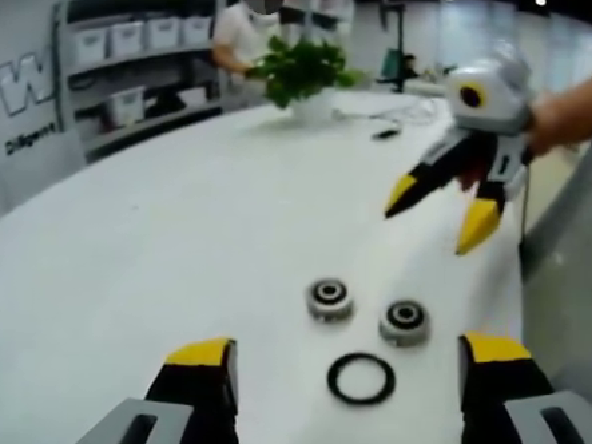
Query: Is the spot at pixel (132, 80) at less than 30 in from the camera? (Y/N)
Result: N.
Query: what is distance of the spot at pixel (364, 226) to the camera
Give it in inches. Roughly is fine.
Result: I'd estimate 14 in.
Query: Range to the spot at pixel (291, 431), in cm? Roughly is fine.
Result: The depth is 15 cm.
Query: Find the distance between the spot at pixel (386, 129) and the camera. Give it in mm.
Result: Somewhere near 816 mm.
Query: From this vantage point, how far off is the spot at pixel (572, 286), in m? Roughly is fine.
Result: Maybe 0.18 m.
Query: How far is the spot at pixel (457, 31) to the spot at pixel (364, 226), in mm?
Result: About 5394 mm.
